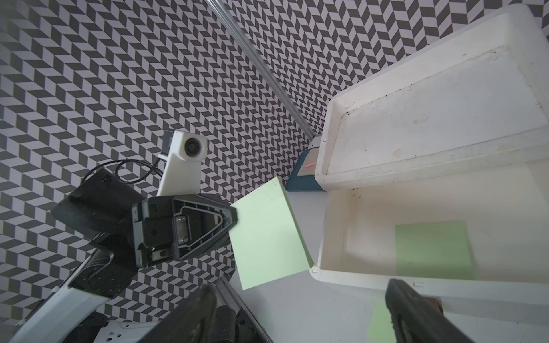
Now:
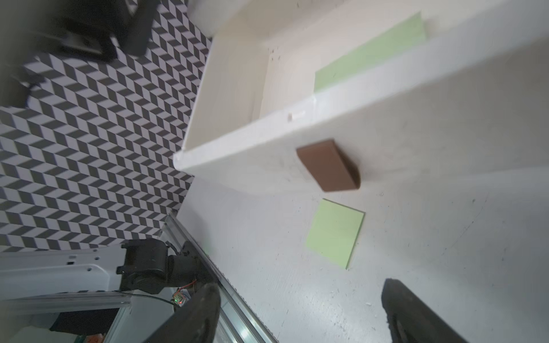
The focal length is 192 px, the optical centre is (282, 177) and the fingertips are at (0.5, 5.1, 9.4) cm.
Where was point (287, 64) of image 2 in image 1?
[368, 206]
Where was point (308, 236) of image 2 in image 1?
[368, 328]
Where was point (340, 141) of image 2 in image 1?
[441, 299]
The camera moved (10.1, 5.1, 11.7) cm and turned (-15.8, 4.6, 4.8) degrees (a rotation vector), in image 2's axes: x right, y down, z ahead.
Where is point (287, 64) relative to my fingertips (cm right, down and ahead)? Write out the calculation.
Same point in image 1: (368, 206)
Lens distortion: small, but non-square pixels can throw off triangulation
Estimated depth ≈ 20.4 cm
Right of the camera ≈ 0.6 cm
Down from the camera ≈ -11.2 cm
From the fingertips = (right, down, depth) - fingertips = (0.6, -11.2, 20.4) - (0.5, 5.1, 9.4) = (0.1, -16.3, 11.0) cm
Between the fingers? no
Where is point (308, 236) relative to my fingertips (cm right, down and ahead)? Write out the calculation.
Same point in image 1: (368, 328)
Lens distortion: small
With the camera's turn undone = (368, 328) rotated by (15.8, -4.6, -4.8) degrees = (347, 248)
Parallax in x = 347 - 308 = 39 px
Pixels from centre = 347 - 282 = 65 px
Depth = (focal length * move right - pixels from centre * move ahead) / parallax = (192 * 10.1 - 65 * 11.7) / 39 = (1939.2 - 760.5) / 39 = 1178.7 / 39 = 30.2 cm
Right of the camera ≈ 4.1 cm
Down from the camera ≈ 8.8 cm
From the fingertips = (right, down, depth) - fingertips = (4.1, 8.8, 30.2) - (0.5, 5.1, 9.4) = (3.6, 3.7, 20.8) cm
Between the fingers? no
